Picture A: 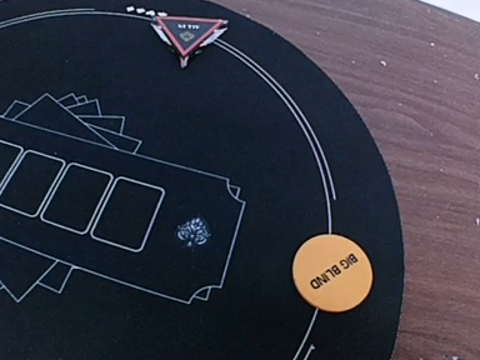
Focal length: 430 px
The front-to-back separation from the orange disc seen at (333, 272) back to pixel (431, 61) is 147 millimeters.
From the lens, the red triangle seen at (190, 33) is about 342 millimeters away.
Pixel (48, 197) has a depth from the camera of 250 millimeters.
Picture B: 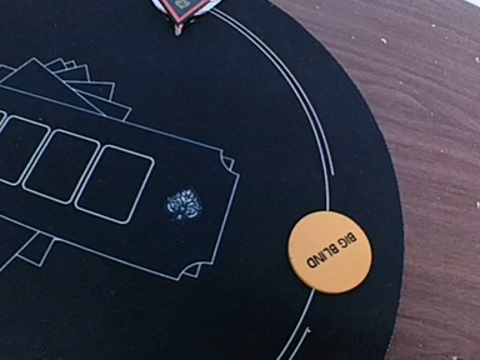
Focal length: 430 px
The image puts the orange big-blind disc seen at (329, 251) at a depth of 229 millimeters.
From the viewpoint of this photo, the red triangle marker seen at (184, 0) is 320 millimeters away.
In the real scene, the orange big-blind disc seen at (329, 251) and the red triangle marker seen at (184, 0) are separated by 226 millimeters, point to point.
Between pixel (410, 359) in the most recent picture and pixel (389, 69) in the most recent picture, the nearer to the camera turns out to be pixel (410, 359) in the most recent picture.
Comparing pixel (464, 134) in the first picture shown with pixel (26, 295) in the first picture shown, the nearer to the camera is pixel (26, 295) in the first picture shown.
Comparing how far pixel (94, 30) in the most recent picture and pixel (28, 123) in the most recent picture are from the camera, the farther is pixel (94, 30) in the most recent picture.
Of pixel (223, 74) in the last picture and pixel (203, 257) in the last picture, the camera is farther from pixel (223, 74) in the last picture.
